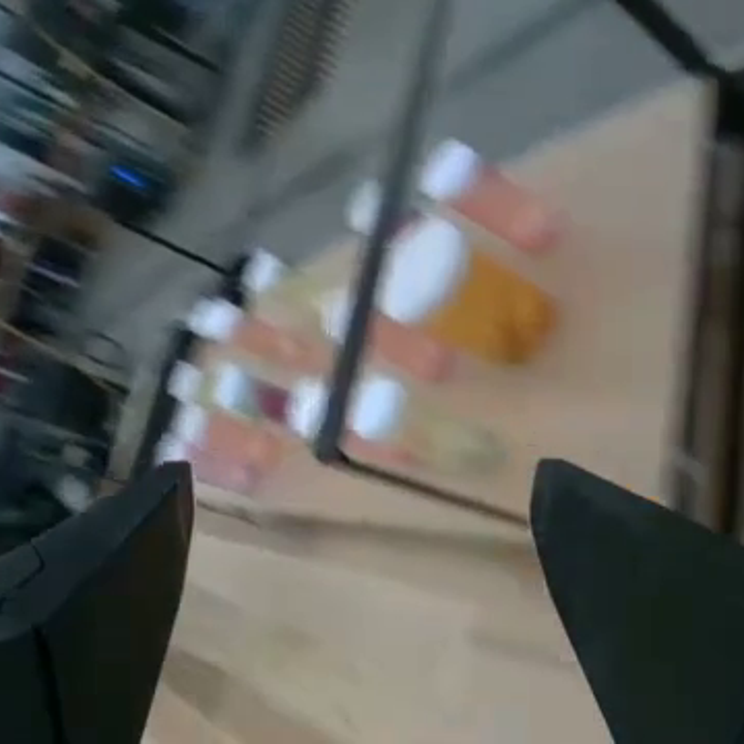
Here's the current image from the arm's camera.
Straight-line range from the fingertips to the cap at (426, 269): 15.2cm.
